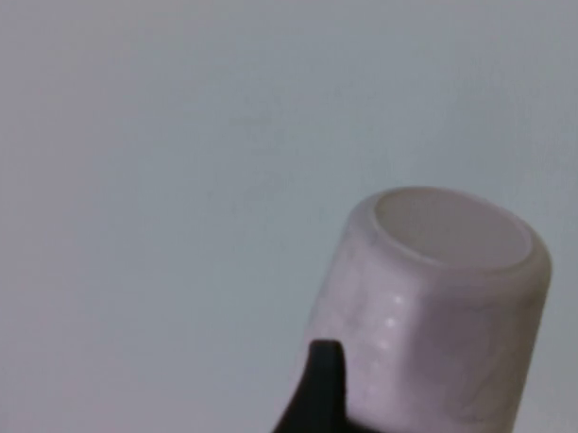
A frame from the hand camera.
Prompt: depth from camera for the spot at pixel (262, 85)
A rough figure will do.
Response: Somewhere near 0.36 m.

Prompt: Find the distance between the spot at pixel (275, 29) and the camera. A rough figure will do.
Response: The spot at pixel (275, 29) sits about 0.35 m away.

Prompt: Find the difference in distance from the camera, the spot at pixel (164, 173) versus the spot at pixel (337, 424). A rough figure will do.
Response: The spot at pixel (164, 173) sits 0.29 m further back.

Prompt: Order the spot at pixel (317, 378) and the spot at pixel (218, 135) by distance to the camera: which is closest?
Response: It looks like the spot at pixel (317, 378) is nearer.

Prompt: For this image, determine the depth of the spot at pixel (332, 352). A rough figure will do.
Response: The camera is 0.11 m from the spot at pixel (332, 352).

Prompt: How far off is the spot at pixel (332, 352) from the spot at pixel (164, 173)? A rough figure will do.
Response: The distance is about 0.28 m.

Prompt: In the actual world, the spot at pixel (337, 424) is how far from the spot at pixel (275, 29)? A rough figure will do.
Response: Around 0.30 m.

